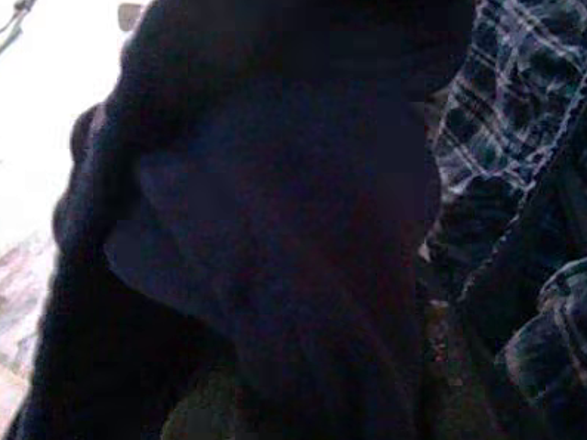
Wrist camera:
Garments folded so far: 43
How far away does pixel [101, 266] sit from the point where this was shot, in millimeters?
Answer:
70
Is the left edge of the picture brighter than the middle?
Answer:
Yes, much brighter.
how far is pixel [101, 266] from pixel [209, 169] in real life
(Unit: millimeters)
Answer:
19
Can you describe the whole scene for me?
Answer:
A large piece of very dark cloth fills most of the view, with soft folds running through it. On the right there is more fabric with a pale plaid pattern. The left side is very bright and washed out.
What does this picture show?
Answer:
It shows a dim close-up of dark fabric with some patterned cloth beside it.
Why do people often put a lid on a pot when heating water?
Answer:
A lid keeps the heat in, so the water boils sooner.
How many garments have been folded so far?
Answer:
43 garments
Compute the depth of the navy cloth at [283, 185] in camera coordinates. (Unit: millimeters)
Answer:
63
